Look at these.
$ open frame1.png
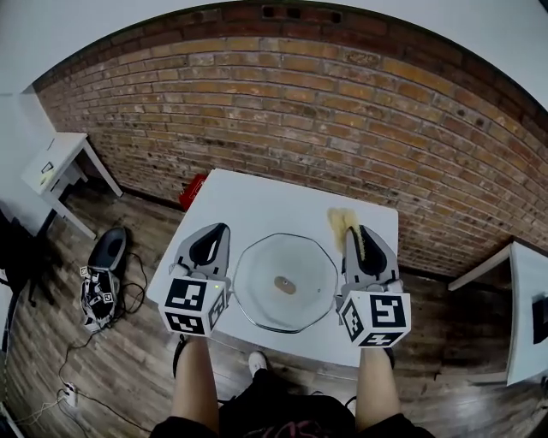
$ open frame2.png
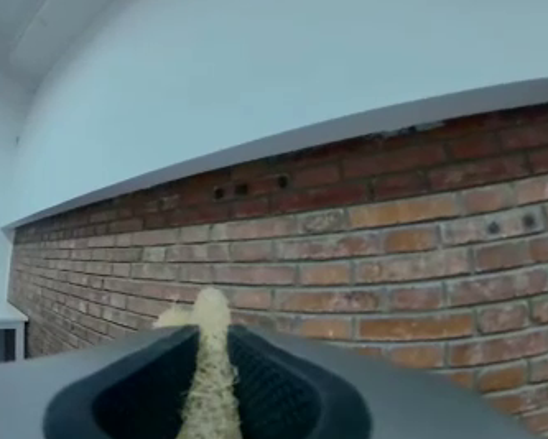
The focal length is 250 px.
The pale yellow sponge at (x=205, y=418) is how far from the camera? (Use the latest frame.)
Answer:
approximately 9.1 cm
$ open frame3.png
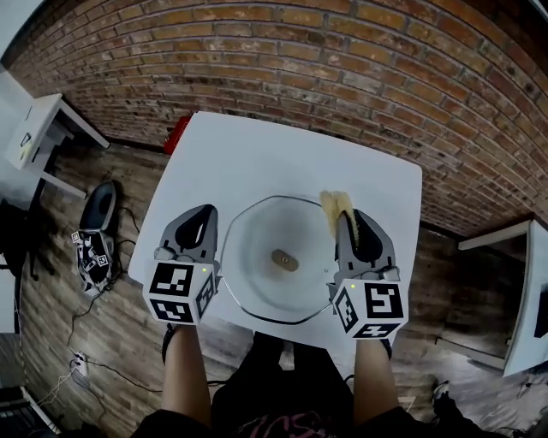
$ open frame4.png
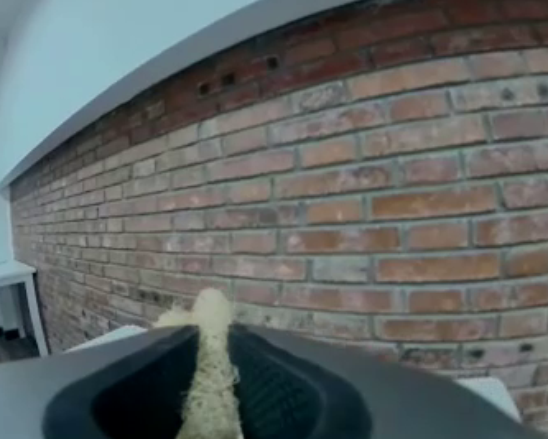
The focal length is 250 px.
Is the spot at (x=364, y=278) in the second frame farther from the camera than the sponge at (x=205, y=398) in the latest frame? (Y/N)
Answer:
Y
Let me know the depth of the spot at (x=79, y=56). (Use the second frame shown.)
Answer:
approximately 121.1 cm
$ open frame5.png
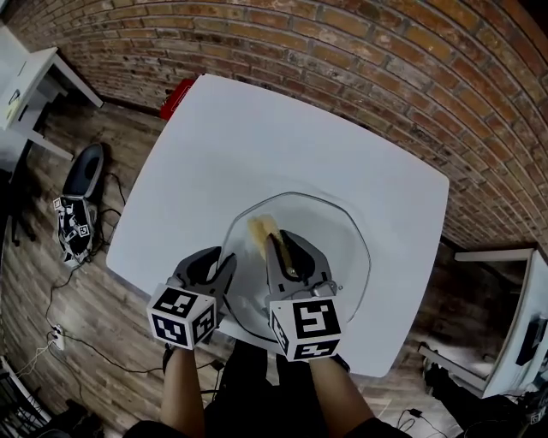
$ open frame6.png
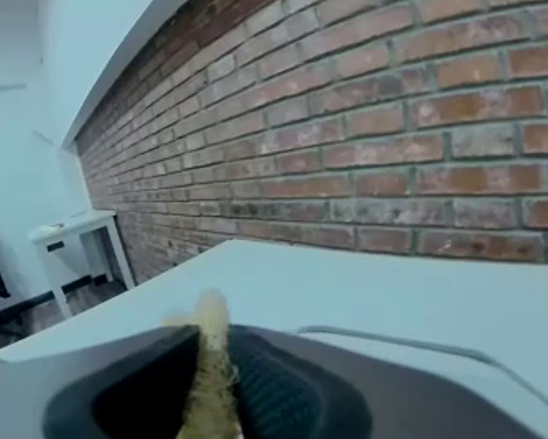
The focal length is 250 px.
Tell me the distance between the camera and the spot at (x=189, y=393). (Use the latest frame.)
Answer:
approximately 9.6 cm
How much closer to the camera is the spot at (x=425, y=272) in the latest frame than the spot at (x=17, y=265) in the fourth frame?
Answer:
83.6 cm
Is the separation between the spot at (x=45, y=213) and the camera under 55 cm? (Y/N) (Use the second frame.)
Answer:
N
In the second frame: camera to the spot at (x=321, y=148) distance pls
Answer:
approximately 61.2 cm
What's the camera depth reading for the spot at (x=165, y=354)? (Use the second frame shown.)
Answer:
approximately 8.1 cm
